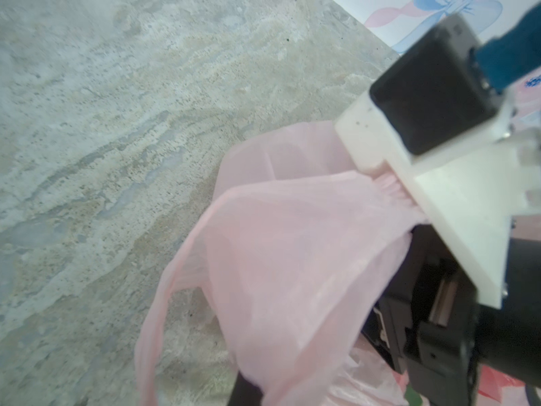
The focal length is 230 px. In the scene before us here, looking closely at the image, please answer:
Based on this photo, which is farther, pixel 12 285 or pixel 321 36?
pixel 321 36

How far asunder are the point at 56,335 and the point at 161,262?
0.056 m

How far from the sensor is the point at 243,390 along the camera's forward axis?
0.202 feet

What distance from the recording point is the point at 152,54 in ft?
0.570

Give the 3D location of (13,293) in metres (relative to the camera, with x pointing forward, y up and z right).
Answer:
(0.107, -0.041, -0.124)

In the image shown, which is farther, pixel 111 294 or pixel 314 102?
pixel 314 102

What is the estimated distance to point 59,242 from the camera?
0.120 metres

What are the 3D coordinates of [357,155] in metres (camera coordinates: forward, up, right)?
(0.080, 0.015, 0.030)

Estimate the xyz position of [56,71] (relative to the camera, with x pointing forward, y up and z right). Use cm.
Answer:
(14.1, 7.6, -13.2)

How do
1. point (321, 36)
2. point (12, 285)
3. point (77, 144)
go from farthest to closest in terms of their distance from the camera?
point (321, 36)
point (77, 144)
point (12, 285)

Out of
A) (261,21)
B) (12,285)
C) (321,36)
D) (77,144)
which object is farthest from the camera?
(321,36)

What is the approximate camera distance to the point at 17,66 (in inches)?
5.19

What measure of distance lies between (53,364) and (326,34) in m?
0.379

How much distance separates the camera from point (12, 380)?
0.100 m

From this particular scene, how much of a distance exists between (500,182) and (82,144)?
200 millimetres

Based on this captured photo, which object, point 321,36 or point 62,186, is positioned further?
point 321,36

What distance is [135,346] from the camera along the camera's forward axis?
0.404 feet

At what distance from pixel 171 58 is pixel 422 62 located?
0.183 metres

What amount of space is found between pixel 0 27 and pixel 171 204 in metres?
0.134

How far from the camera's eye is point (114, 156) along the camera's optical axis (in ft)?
0.470

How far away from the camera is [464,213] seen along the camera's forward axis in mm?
75

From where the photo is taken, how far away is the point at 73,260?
0.121m

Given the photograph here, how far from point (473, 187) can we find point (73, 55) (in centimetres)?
22.4
